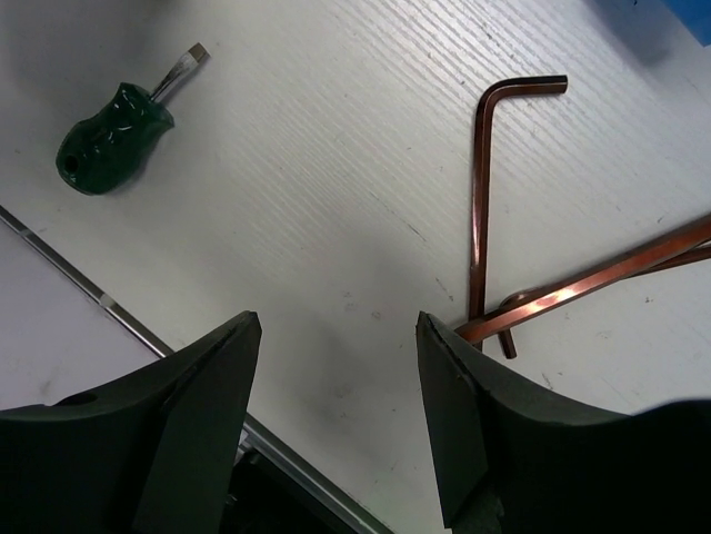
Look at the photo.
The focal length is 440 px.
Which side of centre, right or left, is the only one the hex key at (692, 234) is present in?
Right.
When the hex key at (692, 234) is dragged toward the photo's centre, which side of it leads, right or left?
Left.
